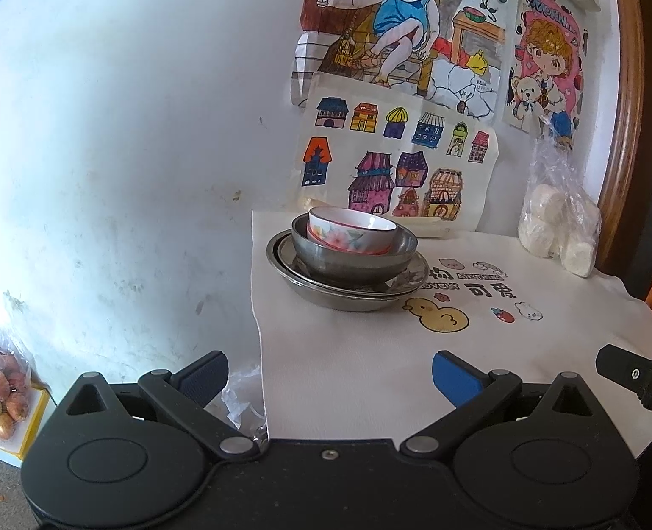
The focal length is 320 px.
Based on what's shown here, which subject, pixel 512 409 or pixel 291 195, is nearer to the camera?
pixel 512 409

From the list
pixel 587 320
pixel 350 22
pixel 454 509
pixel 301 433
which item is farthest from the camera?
pixel 350 22

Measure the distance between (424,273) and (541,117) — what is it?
49.5 centimetres

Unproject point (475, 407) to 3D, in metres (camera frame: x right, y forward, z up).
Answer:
(0.040, 0.071, -0.037)

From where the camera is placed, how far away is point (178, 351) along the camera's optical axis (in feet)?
1.92

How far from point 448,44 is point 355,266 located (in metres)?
0.44

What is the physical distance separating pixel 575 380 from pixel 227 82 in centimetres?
49.0

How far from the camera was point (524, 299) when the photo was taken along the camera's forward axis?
1.208ft

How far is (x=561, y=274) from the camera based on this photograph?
480 mm

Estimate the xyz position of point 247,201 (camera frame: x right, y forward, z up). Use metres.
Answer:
(-0.122, 0.481, 0.100)

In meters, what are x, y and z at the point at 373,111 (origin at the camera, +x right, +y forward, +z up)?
(0.073, 0.451, 0.239)

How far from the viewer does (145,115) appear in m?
0.38

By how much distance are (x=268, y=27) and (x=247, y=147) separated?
0.626 feet

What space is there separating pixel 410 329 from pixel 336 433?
13.6 cm

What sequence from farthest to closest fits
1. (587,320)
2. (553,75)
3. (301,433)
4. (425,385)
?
(553,75), (587,320), (425,385), (301,433)

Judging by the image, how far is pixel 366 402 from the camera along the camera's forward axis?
196 mm

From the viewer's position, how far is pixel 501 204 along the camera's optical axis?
576mm

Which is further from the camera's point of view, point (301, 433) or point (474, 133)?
point (474, 133)

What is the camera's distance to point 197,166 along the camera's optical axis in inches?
17.24

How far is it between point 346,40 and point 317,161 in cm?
20.0

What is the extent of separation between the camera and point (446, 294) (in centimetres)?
35.1

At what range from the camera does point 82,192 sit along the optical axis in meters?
0.40
